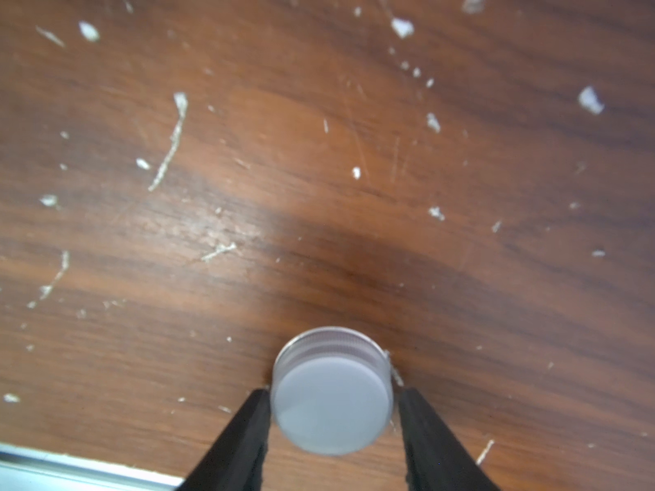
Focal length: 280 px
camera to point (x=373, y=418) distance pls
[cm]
Approximately 8.7 cm.
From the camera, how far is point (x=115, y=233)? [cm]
Approximately 8.3 cm.
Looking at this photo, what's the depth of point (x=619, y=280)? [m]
Approximately 0.090 m.
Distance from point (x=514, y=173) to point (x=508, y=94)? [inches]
Approximately 0.8 in.
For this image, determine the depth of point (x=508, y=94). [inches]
Approximately 2.9 in.
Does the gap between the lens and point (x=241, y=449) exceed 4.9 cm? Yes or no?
Yes.
